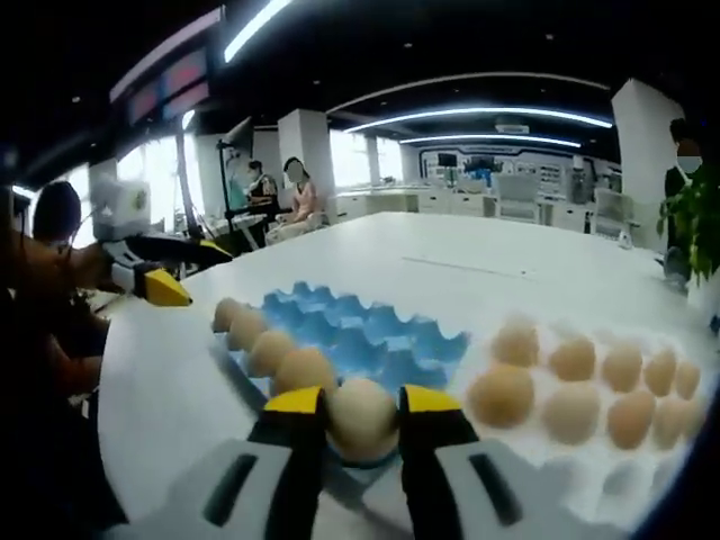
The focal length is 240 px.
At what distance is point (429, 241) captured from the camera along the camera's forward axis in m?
0.583

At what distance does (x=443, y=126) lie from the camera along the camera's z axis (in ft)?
17.596

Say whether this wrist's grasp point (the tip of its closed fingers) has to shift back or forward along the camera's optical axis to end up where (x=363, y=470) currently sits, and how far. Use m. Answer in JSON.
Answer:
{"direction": "back", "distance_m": 0.038}

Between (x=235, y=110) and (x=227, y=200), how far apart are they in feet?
9.933

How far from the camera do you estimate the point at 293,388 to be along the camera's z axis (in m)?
0.124

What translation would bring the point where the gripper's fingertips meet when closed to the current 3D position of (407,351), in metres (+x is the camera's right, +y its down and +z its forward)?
(0.022, -0.001, 0.040)

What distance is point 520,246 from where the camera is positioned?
48.7cm

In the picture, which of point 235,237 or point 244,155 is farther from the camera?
point 235,237

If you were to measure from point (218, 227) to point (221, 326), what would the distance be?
1.972 metres

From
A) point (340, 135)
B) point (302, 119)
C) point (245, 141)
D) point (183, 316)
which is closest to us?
point (183, 316)

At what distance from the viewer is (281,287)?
1.278 ft

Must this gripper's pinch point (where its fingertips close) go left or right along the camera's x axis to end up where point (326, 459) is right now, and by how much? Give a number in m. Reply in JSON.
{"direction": "left", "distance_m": 0.035}

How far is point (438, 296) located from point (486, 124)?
22.292ft

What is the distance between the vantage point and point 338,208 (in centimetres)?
351.9

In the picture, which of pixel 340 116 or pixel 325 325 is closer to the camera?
pixel 325 325

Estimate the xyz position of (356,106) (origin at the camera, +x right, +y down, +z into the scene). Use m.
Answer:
(-0.146, -3.541, 3.915)

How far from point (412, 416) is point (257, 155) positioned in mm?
5185

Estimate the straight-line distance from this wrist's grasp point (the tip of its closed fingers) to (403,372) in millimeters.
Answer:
41

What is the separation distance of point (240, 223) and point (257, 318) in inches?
78.96

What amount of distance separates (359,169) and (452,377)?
6258 mm

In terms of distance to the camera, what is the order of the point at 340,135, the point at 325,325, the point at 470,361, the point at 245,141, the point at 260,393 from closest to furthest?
the point at 470,361 < the point at 260,393 < the point at 325,325 < the point at 245,141 < the point at 340,135

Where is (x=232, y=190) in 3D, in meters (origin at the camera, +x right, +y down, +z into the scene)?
(-1.029, -0.691, 1.562)

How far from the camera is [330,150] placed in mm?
4195

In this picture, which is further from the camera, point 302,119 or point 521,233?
point 302,119

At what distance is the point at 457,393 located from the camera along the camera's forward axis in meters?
0.126

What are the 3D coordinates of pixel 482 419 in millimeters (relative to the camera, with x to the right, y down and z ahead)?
(67, 79, 103)

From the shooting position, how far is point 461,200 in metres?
2.300
